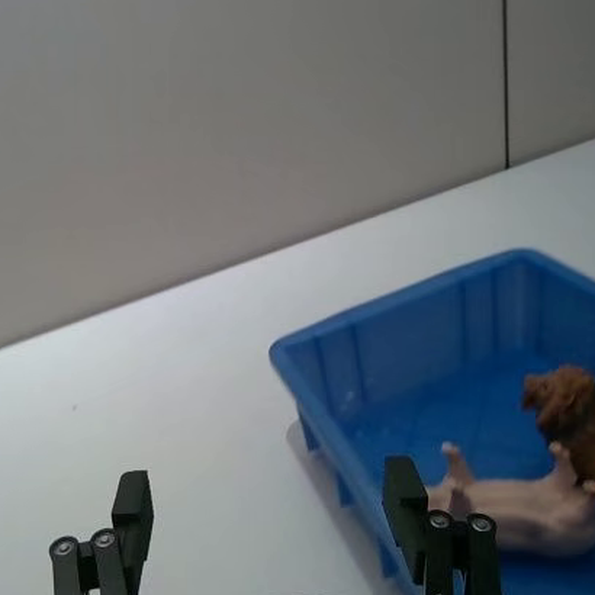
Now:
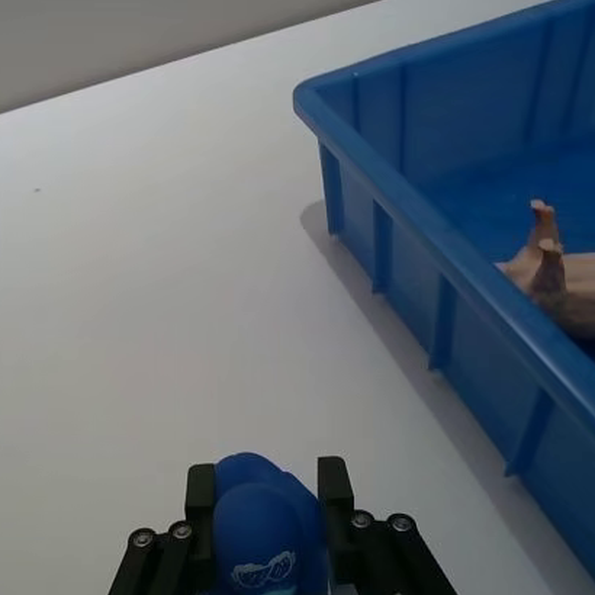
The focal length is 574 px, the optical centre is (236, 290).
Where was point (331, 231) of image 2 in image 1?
[310, 448]
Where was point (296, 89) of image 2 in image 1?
[271, 347]
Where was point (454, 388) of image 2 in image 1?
[405, 594]
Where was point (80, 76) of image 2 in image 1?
[107, 298]
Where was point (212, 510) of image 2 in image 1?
out of view
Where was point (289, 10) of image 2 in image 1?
[278, 236]
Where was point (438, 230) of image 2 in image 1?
[363, 484]
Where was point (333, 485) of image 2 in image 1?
out of view
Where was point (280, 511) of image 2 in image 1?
out of view
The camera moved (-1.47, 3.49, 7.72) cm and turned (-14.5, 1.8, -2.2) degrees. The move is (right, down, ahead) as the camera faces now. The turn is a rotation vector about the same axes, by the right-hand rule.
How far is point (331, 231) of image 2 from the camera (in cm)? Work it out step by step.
Same point in image 1: (310, 448)
Lens distortion: small
With the camera's turn undone = (310, 448) rotated by (14.5, -1.8, 2.2) degrees = (286, 301)
Disparity in y = 301 − 231 = 70 px
Pixels from centre = 301 − 290 = 11 px
Depth = (focal length × move down − pixels from centre × move ahead) / disparity = (574 × 3.49 − 11 × 7.72) / 70 = (2003.26 − 84.92) / 70 = 1918.34 / 70 = 27.4 cm
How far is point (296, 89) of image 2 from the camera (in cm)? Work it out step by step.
Same point in image 1: (271, 347)
Lens distortion: small
With the camera's turn undone = (271, 347) rotated by (14.5, -1.8, 2.2) degrees = (254, 202)
Disparity in y = 202 − 89 = 113 px
Pixels from centre = 202 − 290 = -88 px
Depth = (focal length × move down − pixels from centre × move ahead) / disparity = (574 × 3.49 − (-88) × 7.72) / 113 = (2003.26 − (-679.36)) / 113 = 2682.62 / 113 = 23.7 cm
